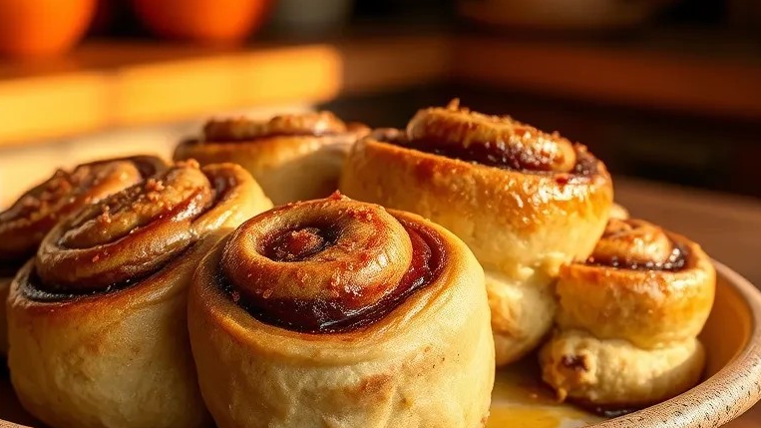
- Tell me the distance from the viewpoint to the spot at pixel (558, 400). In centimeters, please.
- 61.9 cm
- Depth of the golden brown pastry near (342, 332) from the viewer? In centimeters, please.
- 54.5 cm
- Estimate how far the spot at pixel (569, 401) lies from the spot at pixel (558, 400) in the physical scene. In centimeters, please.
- 0.3 cm
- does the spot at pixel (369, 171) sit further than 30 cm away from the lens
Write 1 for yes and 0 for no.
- 1
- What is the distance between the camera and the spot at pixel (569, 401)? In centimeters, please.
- 61.8 cm
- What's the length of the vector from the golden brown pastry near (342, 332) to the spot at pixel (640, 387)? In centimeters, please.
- 11.8 cm
